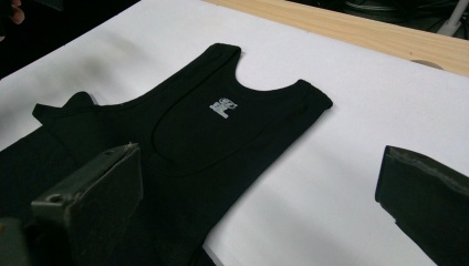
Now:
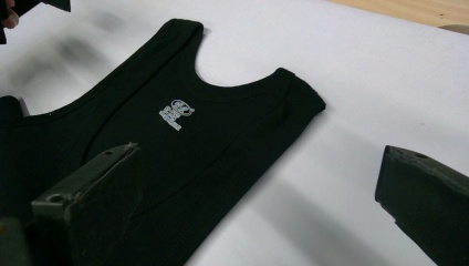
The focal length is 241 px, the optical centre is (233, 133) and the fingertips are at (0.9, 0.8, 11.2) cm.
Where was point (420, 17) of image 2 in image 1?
[398, 53]
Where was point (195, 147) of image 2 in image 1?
[239, 129]
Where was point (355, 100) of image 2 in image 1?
[352, 102]
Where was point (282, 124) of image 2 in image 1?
[303, 115]
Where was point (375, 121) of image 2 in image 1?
[366, 115]
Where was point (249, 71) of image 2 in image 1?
[277, 80]
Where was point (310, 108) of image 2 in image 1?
[321, 105]
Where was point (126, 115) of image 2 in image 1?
[184, 107]
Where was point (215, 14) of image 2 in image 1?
[249, 42]
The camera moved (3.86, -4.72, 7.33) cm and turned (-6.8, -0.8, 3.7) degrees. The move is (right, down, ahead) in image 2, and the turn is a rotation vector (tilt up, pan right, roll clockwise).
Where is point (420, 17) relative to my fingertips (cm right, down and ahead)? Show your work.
In image 1: (398, 53)
Lens distortion: small
With the camera's turn undone = (398, 53) rotated by (6.8, 0.8, -3.7) degrees = (405, 7)
Disparity in x = 405 - 420 = -15 px
Pixels from centre = 405 - 233 = 172 px
Depth = (focal length · move right - pixels from centre · move ahead) / disparity = (241 · 3.86 - 172 · 7.33) / (-15) = (930.26 - 1260.76) / (-15) = -330.5 / (-15) = 22.0 cm
Right of the camera ≈ 17.3 cm
Down from the camera ≈ -10.8 cm
From the fingertips = (right, down, depth) - fingertips = (17.3, -10.8, 22.0) - (0.9, 0.8, 11.2) = (16.4, -11.6, 10.8) cm
Between the fingers? no
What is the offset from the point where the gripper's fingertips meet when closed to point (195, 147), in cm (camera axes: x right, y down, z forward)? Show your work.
In image 1: (239, 129)
Lens distortion: small
With the camera's turn undone = (239, 129) rotated by (6.8, 0.8, -3.7) degrees = (241, 100)
Disparity in y = 100 - 147 = -47 px
Pixels from centre = 100 - 133 = -33 px
Depth = (focal length · move down - pixels from centre · move ahead) / disparity = (241 · (-4.72) - (-33) · 7.33) / (-47) = (-1137.52 - (-241.89)) / (-47) = -895.63 / (-47) = 19.1 cm
Right of the camera = (x - centre x) · depth / focal length = (195 - 233) · 19.1 / 241 = -3.0 cm
Down from the camera = (y - centre y) · depth / focal length = (147 - 133) · 19.1 / 241 = 1.1 cm
From the fingertips = (right, down, depth) - fingertips = (-3.0, 1.1, 19.1) - (0.9, 0.8, 11.2) = (-3.9, 0.3, 7.9) cm
Between the fingers? no
